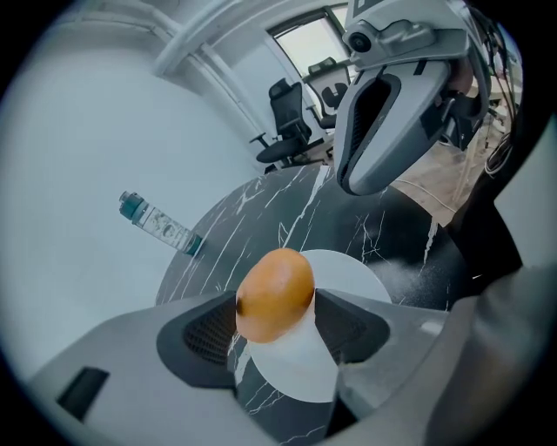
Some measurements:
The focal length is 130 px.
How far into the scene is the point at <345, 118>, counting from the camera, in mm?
Around 85 millimeters.
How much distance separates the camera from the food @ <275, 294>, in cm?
It's about 8.4 centimeters away.
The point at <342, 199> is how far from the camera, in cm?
The point at <342, 199> sits about 18.0 centimeters away.
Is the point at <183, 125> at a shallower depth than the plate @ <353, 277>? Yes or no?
No.
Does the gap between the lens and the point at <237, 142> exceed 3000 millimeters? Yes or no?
No.
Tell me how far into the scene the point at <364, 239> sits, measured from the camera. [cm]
Approximately 13.3 centimeters.
